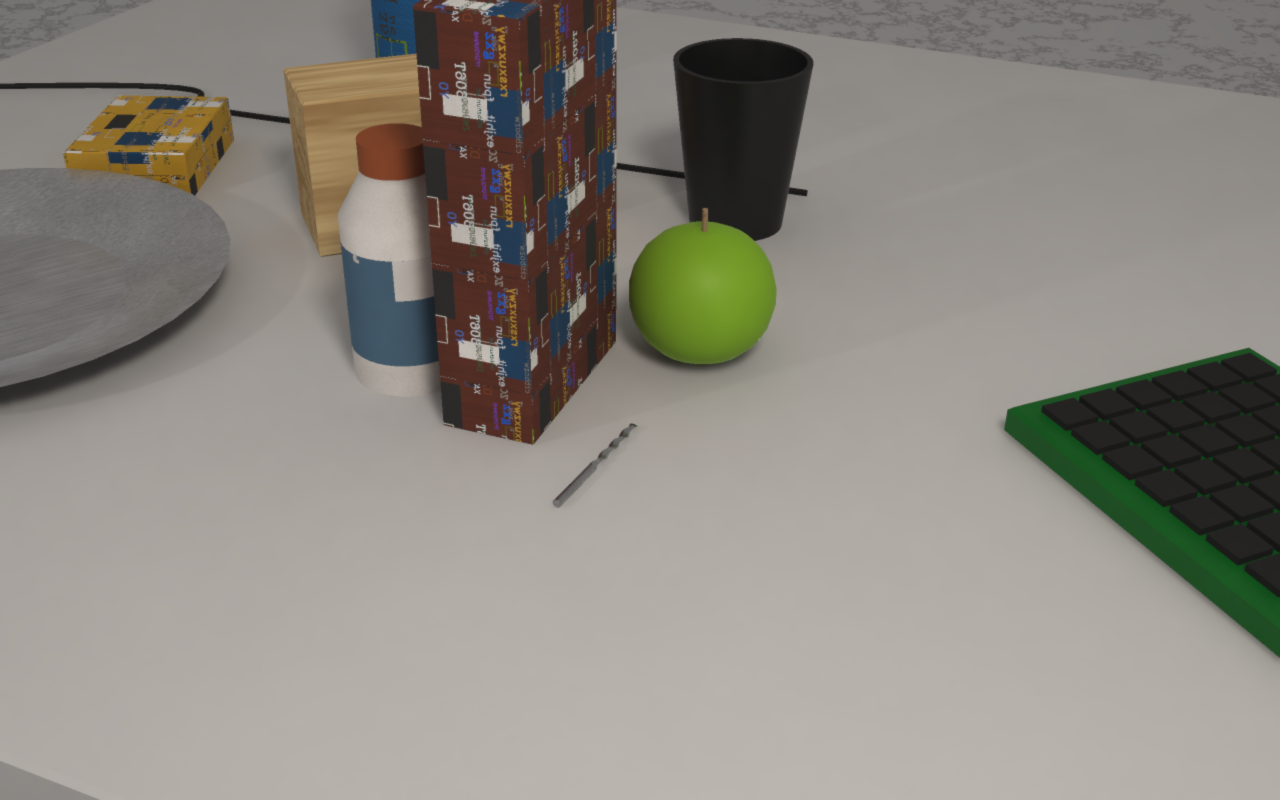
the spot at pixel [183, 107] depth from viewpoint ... 84.9 cm
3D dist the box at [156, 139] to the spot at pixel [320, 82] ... 13.4 cm
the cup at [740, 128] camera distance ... 72.4 cm
